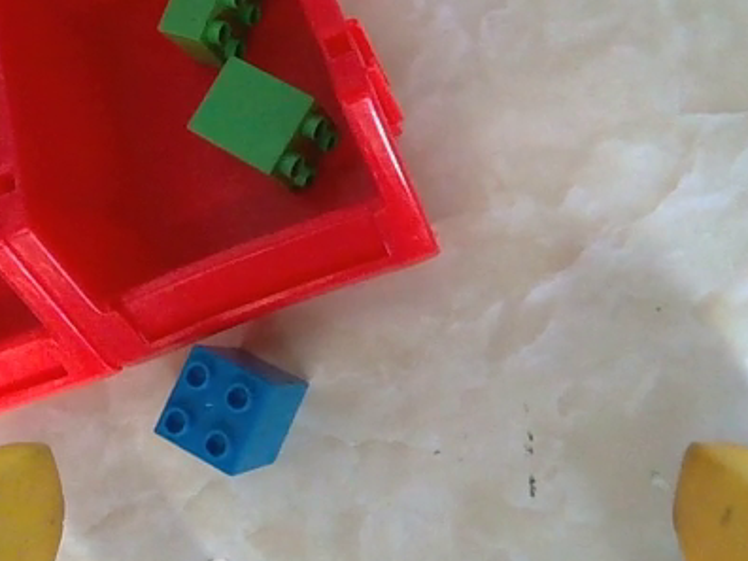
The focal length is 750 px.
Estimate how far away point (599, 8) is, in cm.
28.0
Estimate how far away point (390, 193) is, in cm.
22.9
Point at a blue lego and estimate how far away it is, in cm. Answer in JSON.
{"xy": [233, 405], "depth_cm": 23.7}
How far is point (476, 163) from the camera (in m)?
0.278
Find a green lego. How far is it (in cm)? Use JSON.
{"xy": [254, 116], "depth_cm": 26.5}
